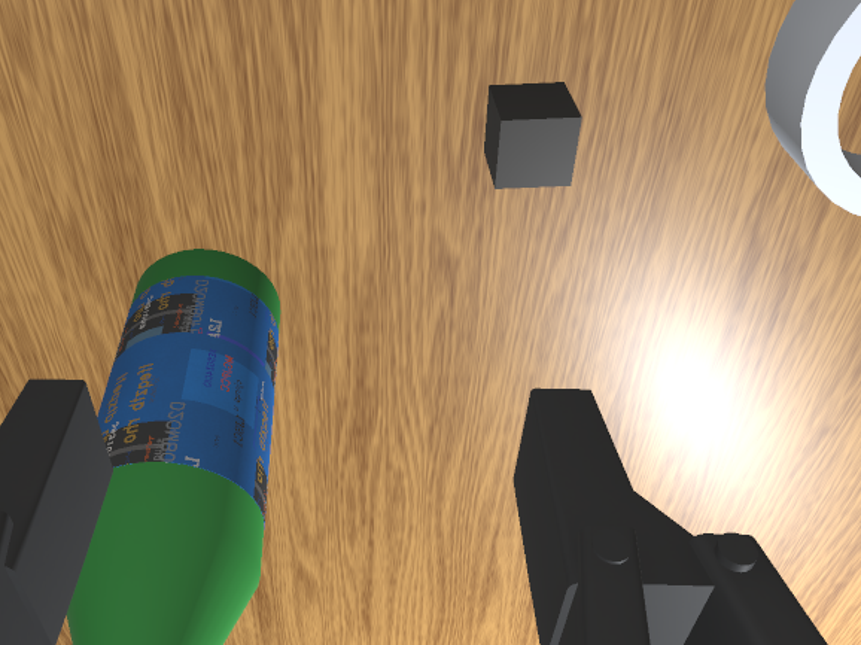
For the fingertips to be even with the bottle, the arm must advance 4.6 cm.
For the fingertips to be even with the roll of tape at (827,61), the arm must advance 12.1 cm.
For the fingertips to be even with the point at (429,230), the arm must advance 14.0 cm.
